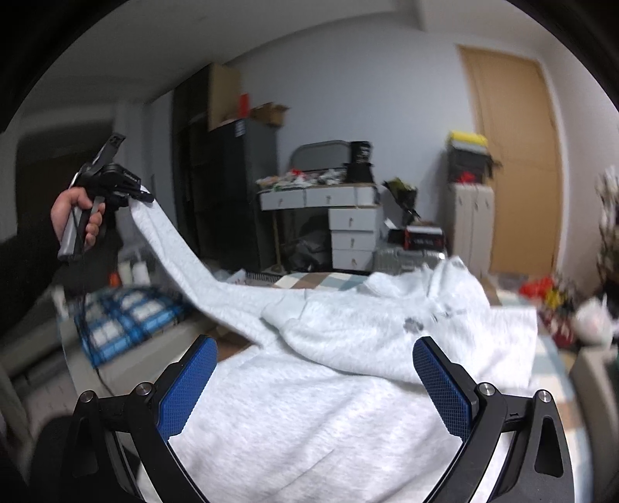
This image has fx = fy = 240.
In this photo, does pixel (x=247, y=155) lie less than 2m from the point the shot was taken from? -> yes
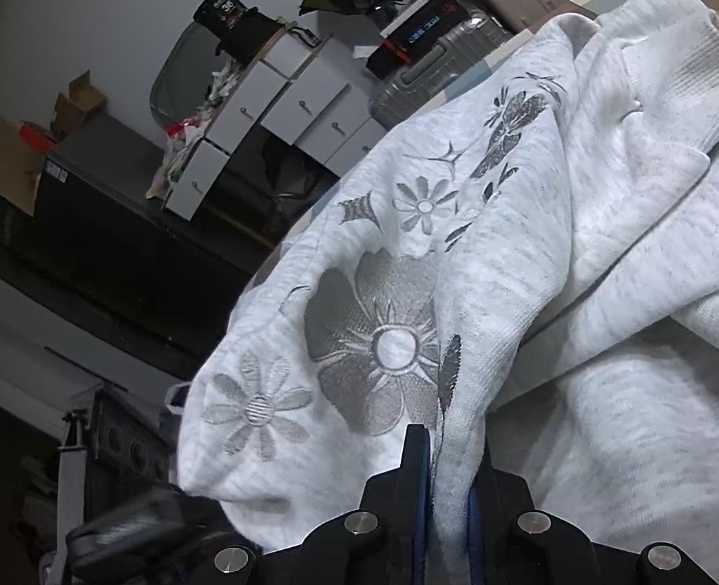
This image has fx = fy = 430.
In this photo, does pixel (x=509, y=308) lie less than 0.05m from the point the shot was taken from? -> no
